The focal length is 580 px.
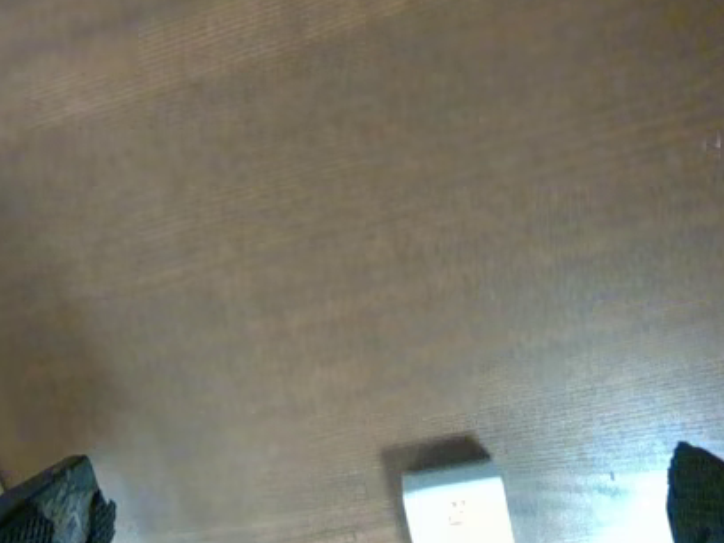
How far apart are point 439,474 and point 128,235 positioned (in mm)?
212

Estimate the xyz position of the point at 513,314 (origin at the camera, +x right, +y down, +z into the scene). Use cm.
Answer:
(7.9, 2.3, 30.1)

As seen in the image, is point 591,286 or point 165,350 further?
point 165,350

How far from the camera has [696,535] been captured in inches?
3.40

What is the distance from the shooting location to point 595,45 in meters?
0.282

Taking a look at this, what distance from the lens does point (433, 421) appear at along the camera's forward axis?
0.312 meters

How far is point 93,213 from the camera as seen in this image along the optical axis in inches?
12.31

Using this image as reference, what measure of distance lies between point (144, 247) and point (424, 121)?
0.164m

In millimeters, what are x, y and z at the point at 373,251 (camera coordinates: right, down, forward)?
(6, -11, 302)

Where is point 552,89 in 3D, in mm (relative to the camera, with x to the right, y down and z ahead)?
(95, -90, 286)

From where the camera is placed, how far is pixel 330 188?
30.0 centimetres

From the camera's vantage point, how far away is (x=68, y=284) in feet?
1.049

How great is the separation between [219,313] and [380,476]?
0.127 meters

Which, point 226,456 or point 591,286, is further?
point 226,456

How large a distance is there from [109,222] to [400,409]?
0.617 ft

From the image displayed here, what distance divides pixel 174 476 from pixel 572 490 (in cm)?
22.3

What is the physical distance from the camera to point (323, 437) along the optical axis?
0.319 meters

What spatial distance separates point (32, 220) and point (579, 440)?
32.1 centimetres

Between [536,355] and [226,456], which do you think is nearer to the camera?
[536,355]

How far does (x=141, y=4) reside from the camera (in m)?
0.300

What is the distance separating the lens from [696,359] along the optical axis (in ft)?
0.971
